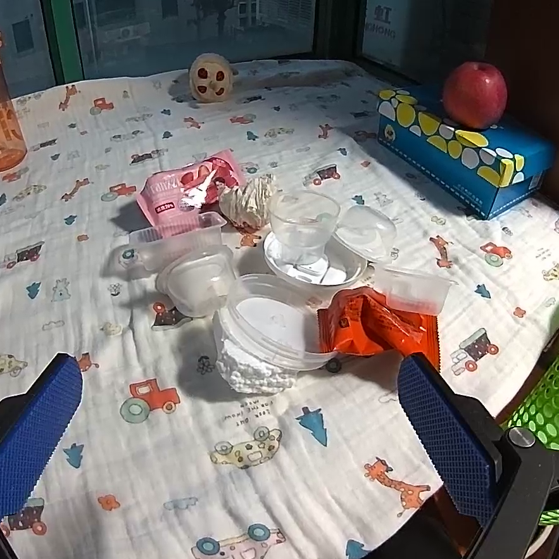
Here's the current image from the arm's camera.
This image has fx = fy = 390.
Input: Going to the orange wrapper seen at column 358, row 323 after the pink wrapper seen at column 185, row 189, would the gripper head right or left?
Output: right
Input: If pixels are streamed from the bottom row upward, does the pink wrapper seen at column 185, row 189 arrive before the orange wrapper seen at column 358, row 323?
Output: no
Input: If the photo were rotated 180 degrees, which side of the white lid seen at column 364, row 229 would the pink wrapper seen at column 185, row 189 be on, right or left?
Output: right
